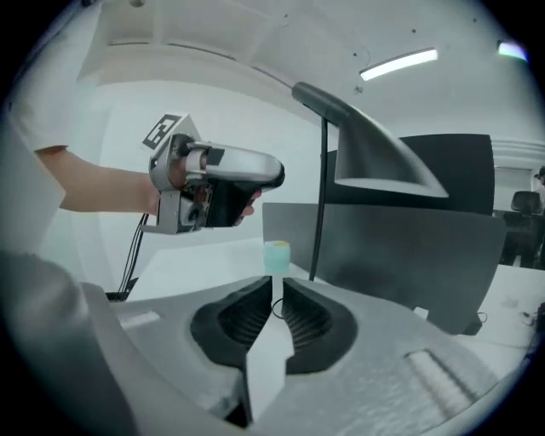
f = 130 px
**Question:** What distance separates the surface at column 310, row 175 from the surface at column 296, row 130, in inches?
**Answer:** 31.0 in

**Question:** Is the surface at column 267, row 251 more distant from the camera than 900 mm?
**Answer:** no

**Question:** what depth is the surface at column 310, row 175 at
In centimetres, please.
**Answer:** 201.8 cm

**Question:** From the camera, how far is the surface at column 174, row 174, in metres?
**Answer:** 0.117 m

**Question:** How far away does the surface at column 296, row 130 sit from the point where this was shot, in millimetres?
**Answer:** 1874 mm

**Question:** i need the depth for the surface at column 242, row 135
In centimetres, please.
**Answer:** 138.2 cm

